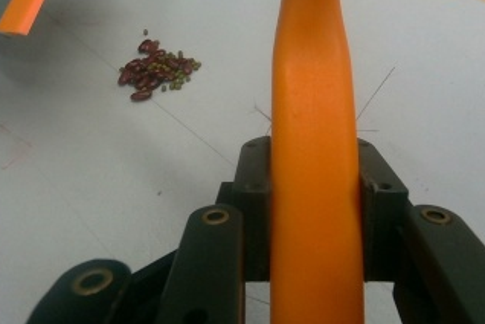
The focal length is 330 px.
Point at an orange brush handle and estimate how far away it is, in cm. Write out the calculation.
Location: (313, 115)
Opposite edges: (270, 145), (357, 144)
Apparent size = sqrt((357 - 270)**2 + (145 - 144)**2) = 87 px
Actual size ~ 2.3 cm
Distance = focal length * actual size / apparent size = 330 * 2.3 / 87 = 8.7 cm
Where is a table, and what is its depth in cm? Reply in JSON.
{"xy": [105, 191], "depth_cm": 22.1}
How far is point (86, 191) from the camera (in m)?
0.220
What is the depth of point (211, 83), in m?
0.273
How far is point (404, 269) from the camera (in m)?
0.073
